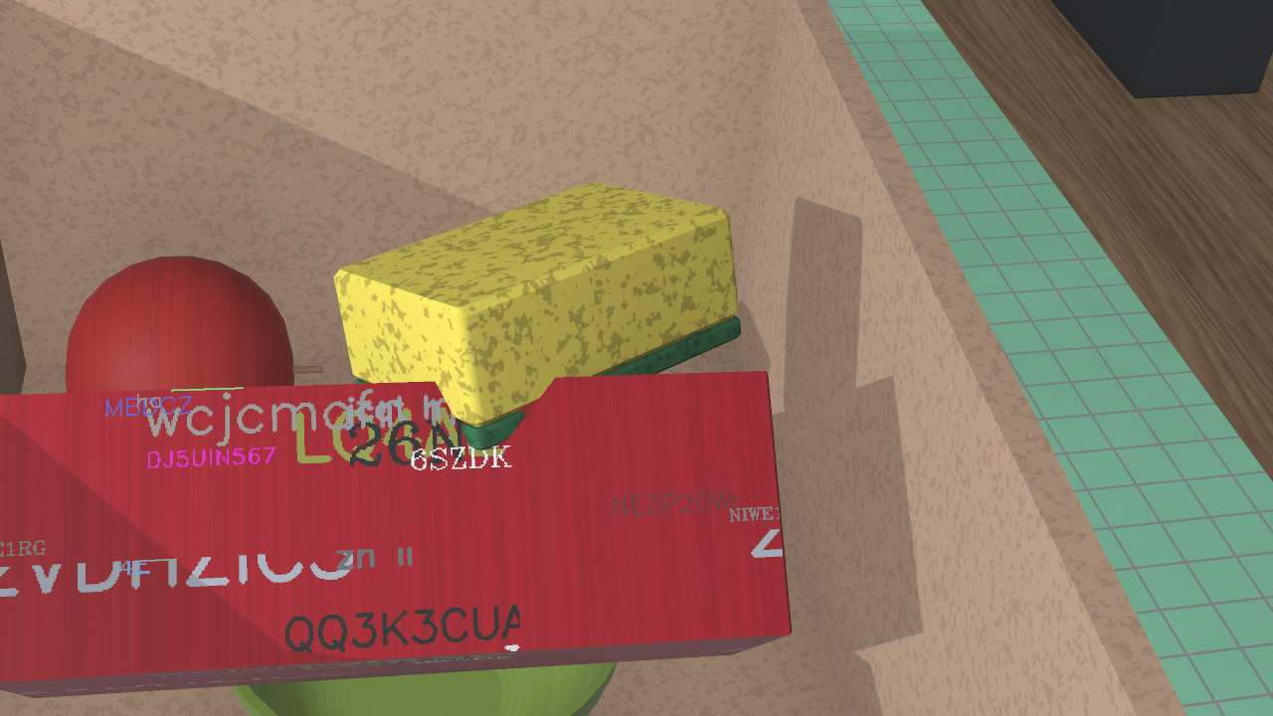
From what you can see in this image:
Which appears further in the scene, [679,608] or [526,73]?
[526,73]

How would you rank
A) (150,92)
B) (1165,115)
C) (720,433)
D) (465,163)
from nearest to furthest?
(720,433) < (150,92) < (465,163) < (1165,115)

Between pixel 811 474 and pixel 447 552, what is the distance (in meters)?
0.185

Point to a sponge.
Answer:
[543,300]

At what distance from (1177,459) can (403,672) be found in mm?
342

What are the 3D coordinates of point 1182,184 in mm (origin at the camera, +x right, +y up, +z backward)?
(657, 209, -1960)

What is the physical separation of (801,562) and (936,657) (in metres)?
0.138

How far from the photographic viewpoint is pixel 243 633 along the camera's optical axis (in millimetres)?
397

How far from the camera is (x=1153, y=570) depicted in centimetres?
59.8

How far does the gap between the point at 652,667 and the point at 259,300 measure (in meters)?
0.184

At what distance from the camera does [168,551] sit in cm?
39.9

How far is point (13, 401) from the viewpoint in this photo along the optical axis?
402 millimetres

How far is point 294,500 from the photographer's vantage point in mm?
407

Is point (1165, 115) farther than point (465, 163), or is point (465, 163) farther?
point (1165, 115)

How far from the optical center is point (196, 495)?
403 mm

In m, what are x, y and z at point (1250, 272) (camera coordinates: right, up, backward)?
(0.687, 0.095, -1.825)

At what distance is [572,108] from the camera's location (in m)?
0.596

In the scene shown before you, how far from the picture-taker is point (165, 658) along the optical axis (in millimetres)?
393
